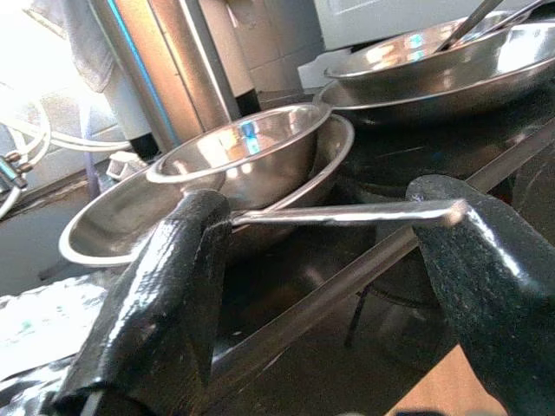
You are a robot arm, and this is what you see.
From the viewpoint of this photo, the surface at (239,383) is 0.14 m away.
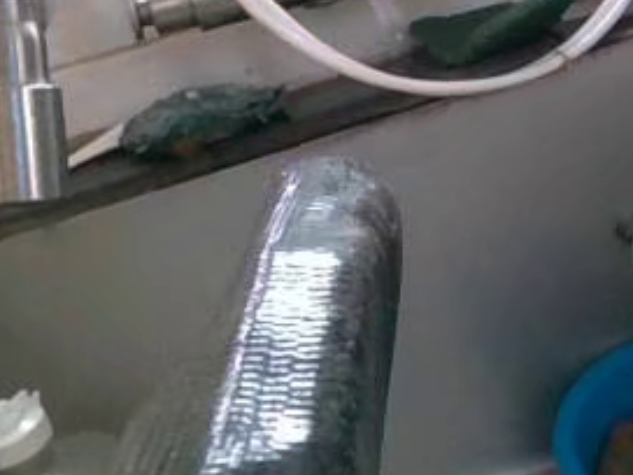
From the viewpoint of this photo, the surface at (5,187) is 0.27 m away.
